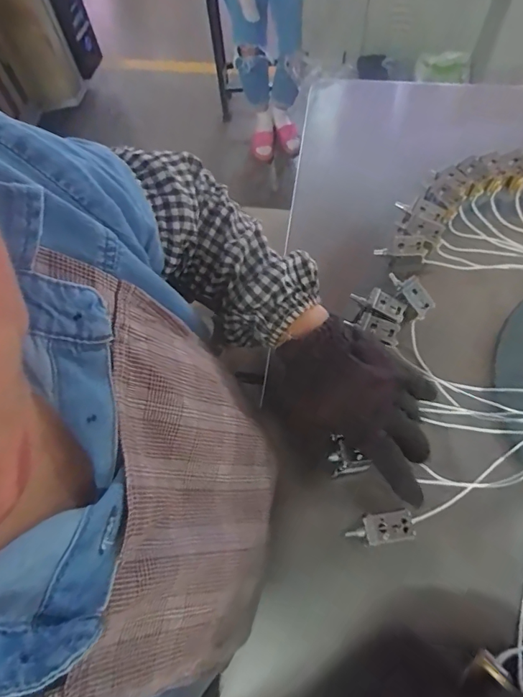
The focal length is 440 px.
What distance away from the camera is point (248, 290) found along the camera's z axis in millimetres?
349

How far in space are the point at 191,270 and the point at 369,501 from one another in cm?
28.1

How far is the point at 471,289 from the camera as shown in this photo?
527 mm

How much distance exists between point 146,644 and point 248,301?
0.23 m

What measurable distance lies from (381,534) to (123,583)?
8.41 inches

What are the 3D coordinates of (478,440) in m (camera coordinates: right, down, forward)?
(0.210, 0.089, 0.423)

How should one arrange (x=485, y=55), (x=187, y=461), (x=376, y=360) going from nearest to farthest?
(x=187, y=461) → (x=376, y=360) → (x=485, y=55)

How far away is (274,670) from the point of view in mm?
385

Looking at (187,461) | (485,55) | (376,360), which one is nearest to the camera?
(187,461)

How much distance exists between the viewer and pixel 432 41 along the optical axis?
3.882 ft

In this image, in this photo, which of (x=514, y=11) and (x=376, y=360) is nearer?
(x=376, y=360)

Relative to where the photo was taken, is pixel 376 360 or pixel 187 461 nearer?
pixel 187 461

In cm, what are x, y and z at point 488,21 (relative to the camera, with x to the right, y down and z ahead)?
(56.1, -80.9, 108.3)

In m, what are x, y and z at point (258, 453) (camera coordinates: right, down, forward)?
(-0.002, 0.079, 0.329)

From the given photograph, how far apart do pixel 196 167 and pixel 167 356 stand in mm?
190

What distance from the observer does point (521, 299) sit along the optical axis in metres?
0.51

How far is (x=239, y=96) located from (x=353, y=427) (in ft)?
7.04

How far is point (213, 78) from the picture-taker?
224.1cm

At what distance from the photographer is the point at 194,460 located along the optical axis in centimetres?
28.0

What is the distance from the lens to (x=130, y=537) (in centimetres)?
20.7

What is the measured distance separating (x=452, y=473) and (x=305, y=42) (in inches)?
53.53

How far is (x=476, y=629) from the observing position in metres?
0.36

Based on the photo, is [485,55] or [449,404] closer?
[449,404]
